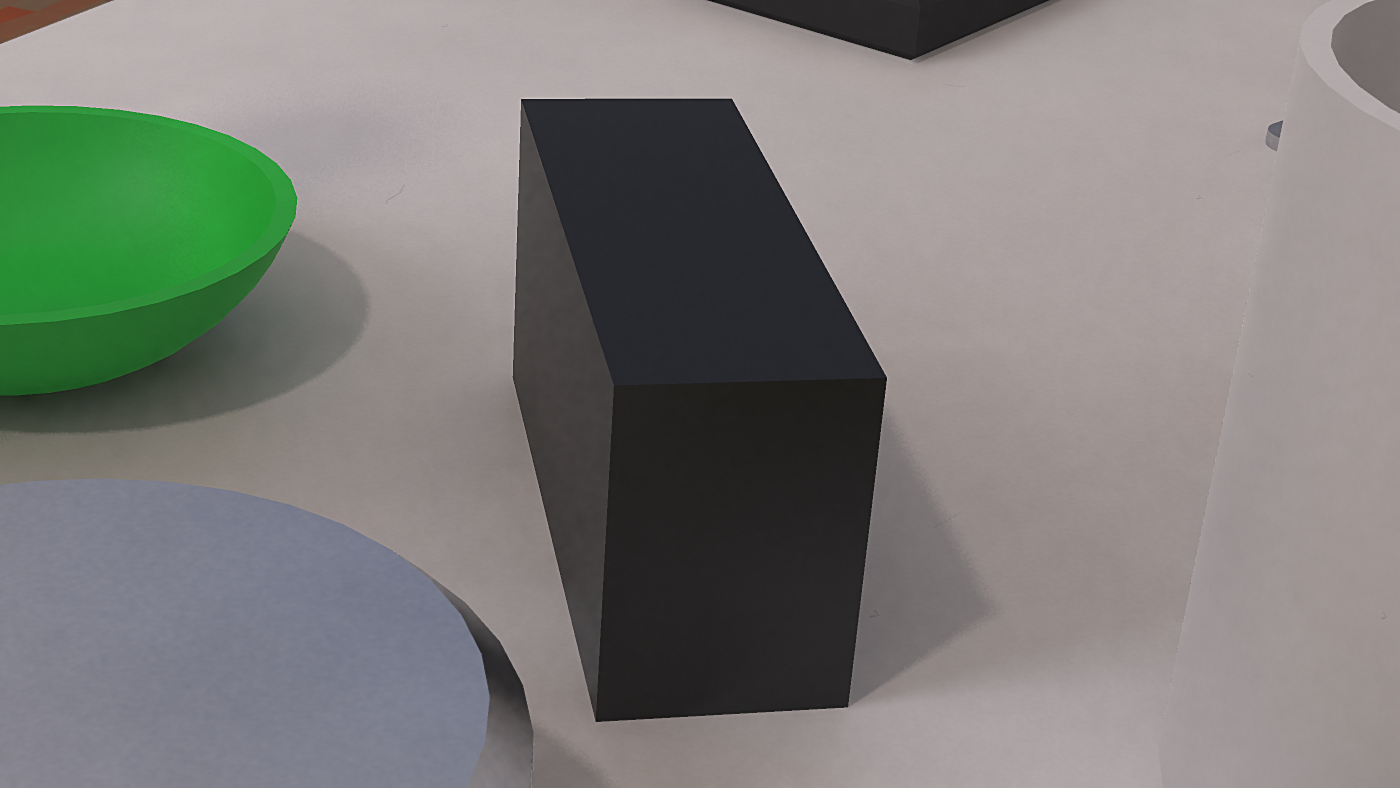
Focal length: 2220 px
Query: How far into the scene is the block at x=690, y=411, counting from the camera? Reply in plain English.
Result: The z-distance from the camera to the block at x=690, y=411 is 237 mm.
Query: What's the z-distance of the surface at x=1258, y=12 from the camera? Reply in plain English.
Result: From where the picture was taken, the surface at x=1258, y=12 is about 512 mm away.
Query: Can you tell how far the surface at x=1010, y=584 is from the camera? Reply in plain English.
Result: The estimated depth of the surface at x=1010, y=584 from the camera is 286 mm.
